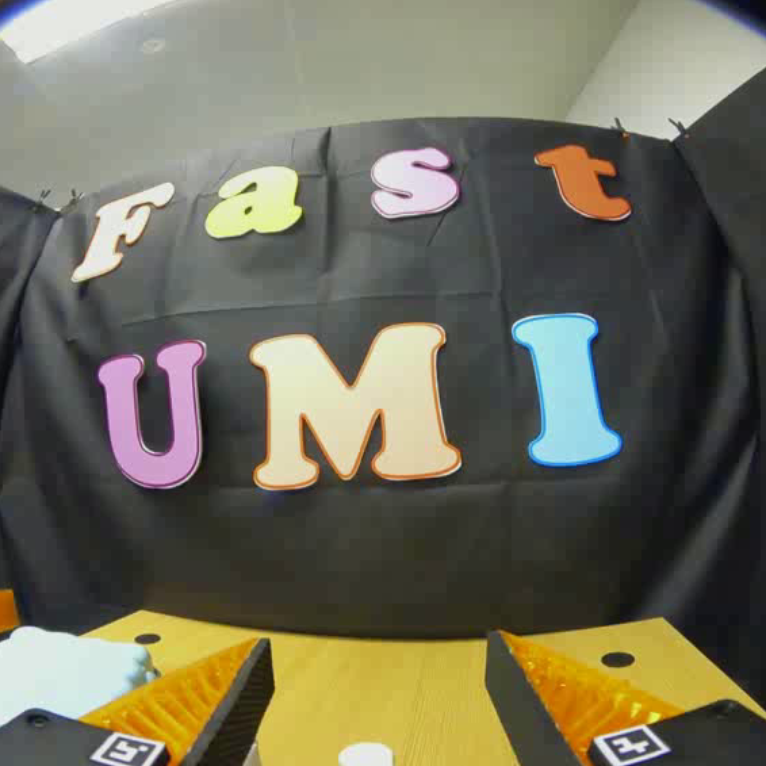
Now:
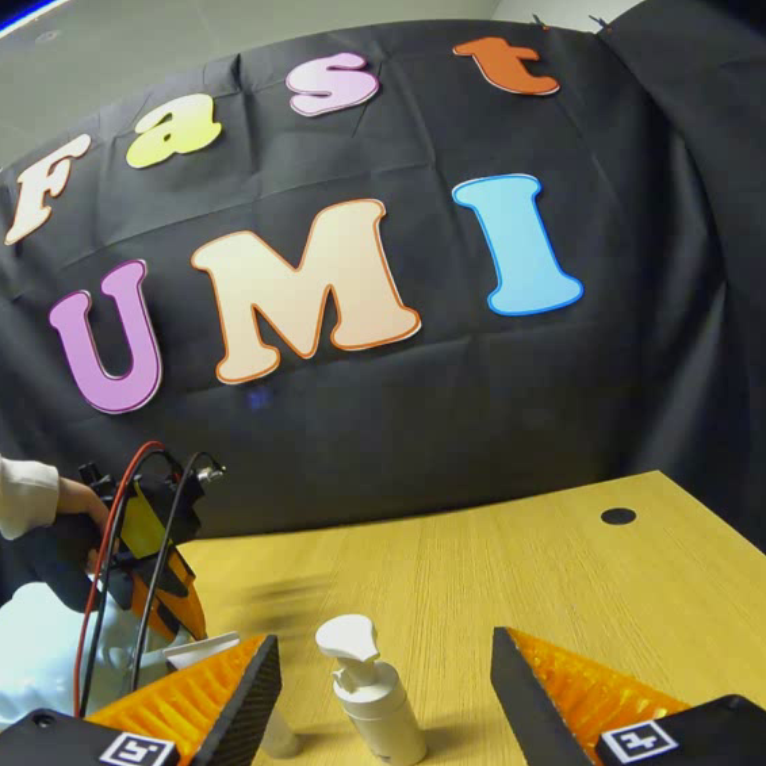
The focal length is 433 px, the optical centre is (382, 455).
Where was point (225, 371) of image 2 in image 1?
[263, 475]
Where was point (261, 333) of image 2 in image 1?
[305, 445]
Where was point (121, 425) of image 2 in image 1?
[148, 498]
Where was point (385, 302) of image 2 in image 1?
[430, 436]
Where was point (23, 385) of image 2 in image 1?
[58, 429]
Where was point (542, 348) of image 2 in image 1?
[571, 498]
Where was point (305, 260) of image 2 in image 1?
[360, 378]
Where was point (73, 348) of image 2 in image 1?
[116, 411]
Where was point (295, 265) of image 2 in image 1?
[350, 382]
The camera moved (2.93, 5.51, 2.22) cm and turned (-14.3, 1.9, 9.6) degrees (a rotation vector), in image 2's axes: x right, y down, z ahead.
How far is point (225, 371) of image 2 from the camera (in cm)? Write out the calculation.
Match in image 1: (263, 475)
Lens distortion: too large to triangulate
Depth by eye ≈ 71.2 cm
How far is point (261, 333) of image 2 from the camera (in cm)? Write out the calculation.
Match in image 1: (305, 445)
Lens distortion: too large to triangulate
Depth by eye ≈ 69.2 cm
